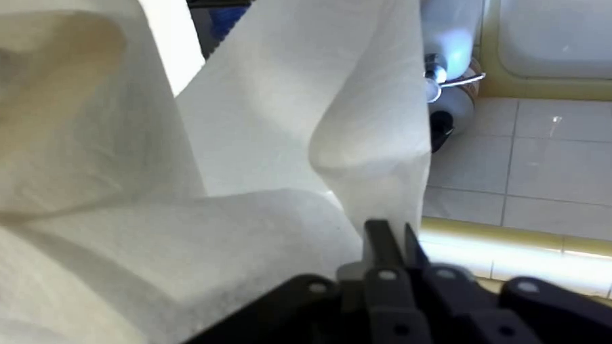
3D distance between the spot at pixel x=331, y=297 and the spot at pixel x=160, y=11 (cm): 28
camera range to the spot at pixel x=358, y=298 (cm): 12
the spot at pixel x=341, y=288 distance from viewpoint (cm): 13
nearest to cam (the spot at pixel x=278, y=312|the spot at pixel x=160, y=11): spot at pixel x=278, y=312
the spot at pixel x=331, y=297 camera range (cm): 12
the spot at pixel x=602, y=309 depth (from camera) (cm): 11
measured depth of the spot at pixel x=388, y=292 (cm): 12
